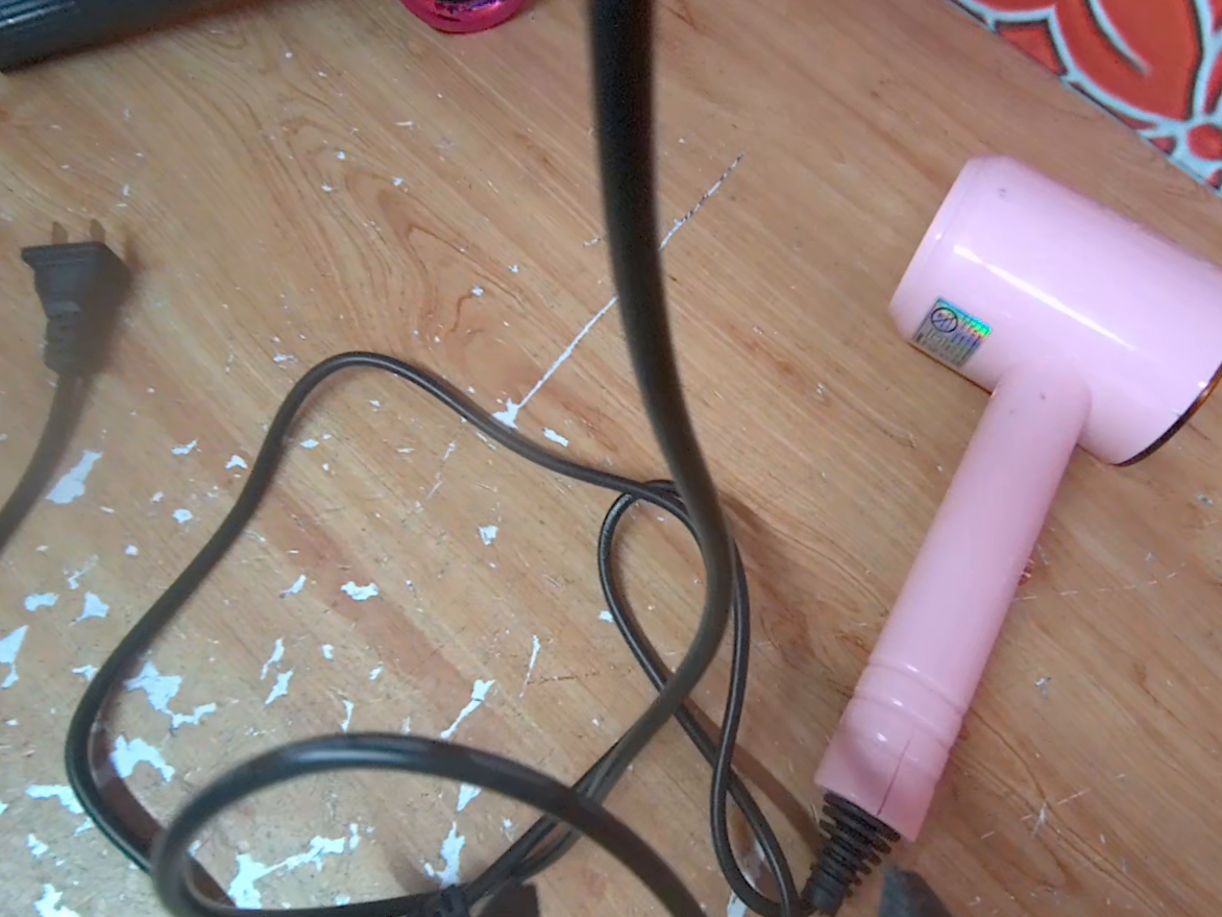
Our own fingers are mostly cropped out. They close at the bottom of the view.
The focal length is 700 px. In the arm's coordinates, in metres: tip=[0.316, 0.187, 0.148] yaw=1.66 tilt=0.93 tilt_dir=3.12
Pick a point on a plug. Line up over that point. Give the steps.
Plug: pixel (78, 272)
Spot straight below the gripper: (646, 898)
Error right in the picture ~ -0.215 m
Error up in the picture ~ 0.183 m
Picture right, in the arm's axes = (cos(yaw), sin(yaw)) = (cos(1.66), sin(1.66)) = (-0.089, 0.996)
Picture up, in the arm's axes = (-sin(yaw), cos(yaw)) = (-0.996, -0.089)
Move = error right * picture right + error up * picture up = -0.215 * (-0.089, 0.996) + 0.183 * (-0.996, -0.089) = (-0.163, -0.230) m
New position = tip + move = (0.316, 0.187) + (-0.163, -0.230) = (0.153, -0.043) m
Length of the move = sqrt((-0.163)**2 + (-0.230)**2) = 0.282 m
Lined up to begin with (within 0.02 m)? 0.282 >= 0.02, so no
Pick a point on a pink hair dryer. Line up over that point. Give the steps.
Pink hair dryer: pixel (1044, 298)
Spot straight below the gripper: (646, 898)
Error right in the picture ~ 0.129 m
Error up in the picture ~ 0.182 m
Picture right, in the arm's axes = (cos(yaw), sin(yaw)) = (cos(1.66), sin(1.66)) = (-0.089, 0.996)
Picture up, in the arm's axes = (-sin(yaw), cos(yaw)) = (-0.996, -0.089)
Move = error right * picture right + error up * picture up = 0.129 * (-0.089, 0.996) + 0.182 * (-0.996, -0.089) = (-0.193, 0.112) m
New position = tip + move = (0.316, 0.187) + (-0.193, 0.112) = (0.123, 0.299) m
Length of the move = sqrt((-0.193)**2 + 0.112**2) = 0.223 m
Lined up to begin with (within 0.02 m)? 0.223 >= 0.02, so no
